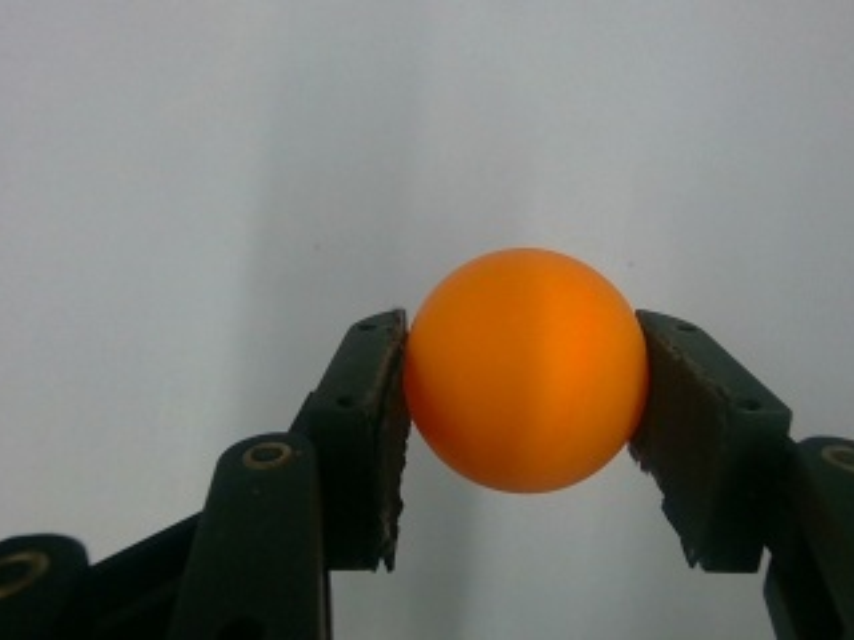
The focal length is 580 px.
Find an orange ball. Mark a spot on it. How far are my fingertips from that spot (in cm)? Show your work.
Where the fingertips would meet: pixel (519, 358), depth ≈ 11.4 cm
Orange ball: pixel (527, 350), depth ≈ 7.3 cm
Forward = object depth - fingertip depth = 7.3 - 11.4 = -4.1 cm
Right of the fingertips ≈ -0.2 cm
Down from the fingertips ≈ -0.4 cm
Straight-line distance = sqrt(forward^2 + right^2 + down^2) = sqrt((-4.1)^2 + (-0.2)^2 + (-0.4)^2) = 4.1 cm
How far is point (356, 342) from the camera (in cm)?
8.5
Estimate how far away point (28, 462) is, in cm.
25.7
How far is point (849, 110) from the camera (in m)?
0.21
